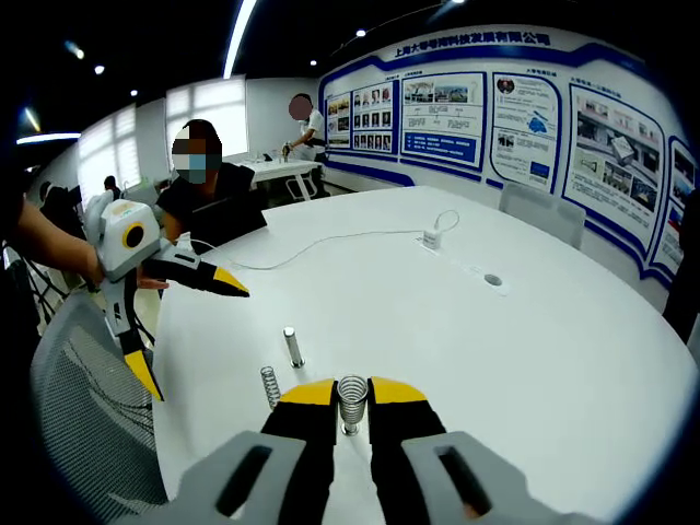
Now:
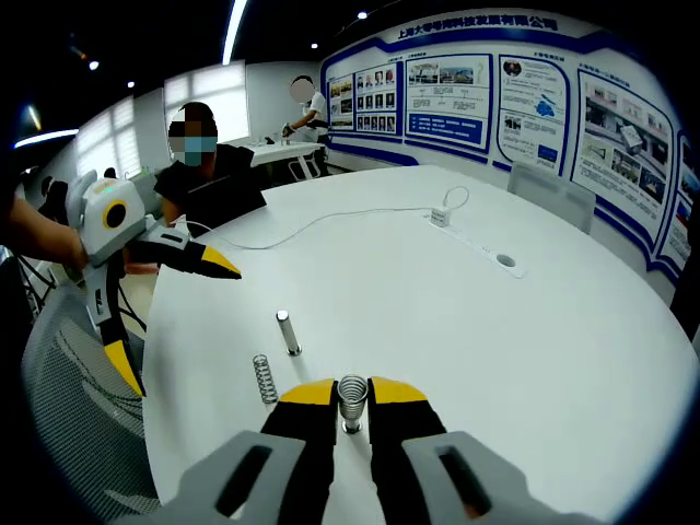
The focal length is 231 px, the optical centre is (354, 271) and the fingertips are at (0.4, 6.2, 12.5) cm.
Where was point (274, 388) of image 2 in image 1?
[280, 395]
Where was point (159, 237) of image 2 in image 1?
[172, 257]
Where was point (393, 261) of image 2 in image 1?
[386, 283]
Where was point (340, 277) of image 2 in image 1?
[339, 297]
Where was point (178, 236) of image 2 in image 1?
[191, 257]
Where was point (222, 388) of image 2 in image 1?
[231, 397]
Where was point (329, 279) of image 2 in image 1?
[329, 299]
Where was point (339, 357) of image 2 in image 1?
[339, 368]
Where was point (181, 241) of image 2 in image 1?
[193, 261]
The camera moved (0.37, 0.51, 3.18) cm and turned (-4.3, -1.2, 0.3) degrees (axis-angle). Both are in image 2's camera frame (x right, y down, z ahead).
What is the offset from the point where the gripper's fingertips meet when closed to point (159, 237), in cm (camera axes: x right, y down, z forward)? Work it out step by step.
In image 1: (172, 257)
Lens distortion: too large to triangulate
Depth ≈ 17.6 cm
Right of the camera ≈ -20.5 cm
Down from the camera ≈ -3.5 cm
Offset = (right, down, depth) − fingertips = (-20.5, -3.5, 17.6) − (0.4, 6.2, 12.5) = (-20.9, -9.7, 5.1) cm
Would the fingertips close on that exact spot? no
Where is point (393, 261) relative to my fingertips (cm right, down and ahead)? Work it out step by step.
In image 1: (386, 283)
Lens distortion: small
Without the rotation = (386, 283) rotated by (4.3, 1.2, -0.3) degrees = (391, 265)
Disparity in y = 265 − 261 = 4 px, too small to triangulate
Depth ≈ 36.4 cm
Right of the camera = (x − centre x) × depth ÷ focal length = (393 − 354) × 36.4 ÷ 231 = 6.1 cm
Down from the camera = (y − centre y) × depth ÷ focal length = (261 − 271) × 36.4 ÷ 231 = -1.6 cm
Offset = (right, down, depth) − fingertips = (6.1, -1.6, 36.4) − (0.4, 6.2, 12.5) = (5.7, -7.8, 23.9) cm
Would the fingertips close on that exact spot? no
